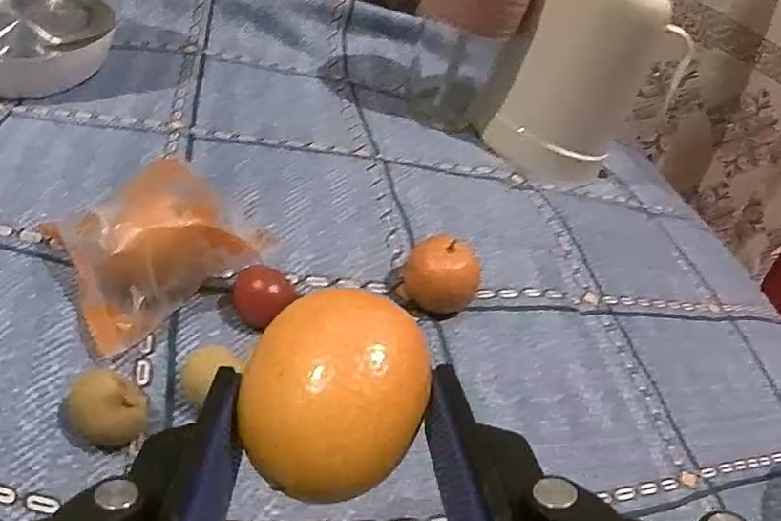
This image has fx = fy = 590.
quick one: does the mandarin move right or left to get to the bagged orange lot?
Left.
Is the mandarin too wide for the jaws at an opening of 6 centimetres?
No.
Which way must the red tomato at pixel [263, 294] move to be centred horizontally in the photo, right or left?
Right.
